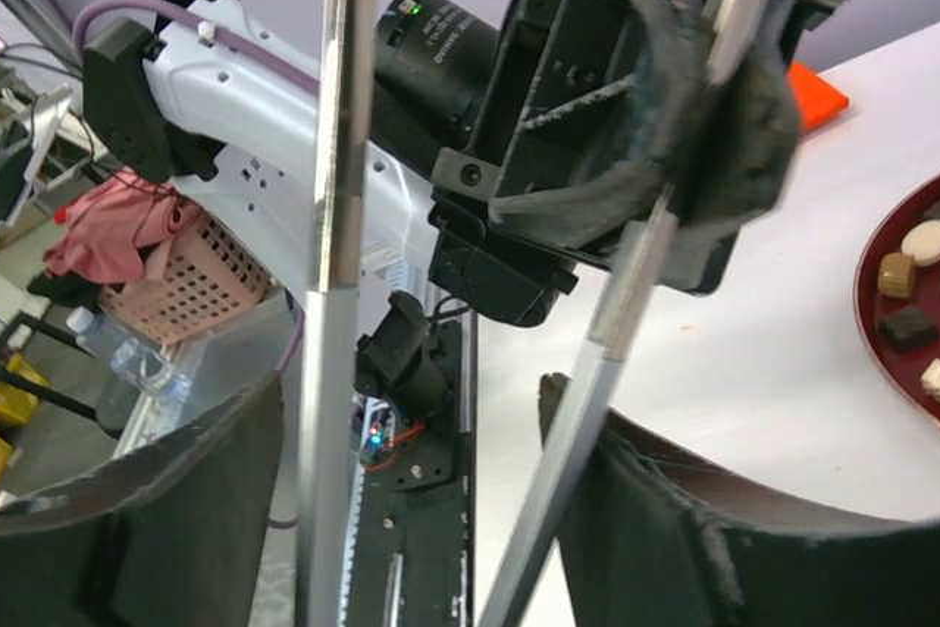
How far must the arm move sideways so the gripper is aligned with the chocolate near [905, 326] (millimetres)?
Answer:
Just about 336 millimetres to the right.
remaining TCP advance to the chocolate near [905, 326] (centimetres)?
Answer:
I'd say 18.3 centimetres.
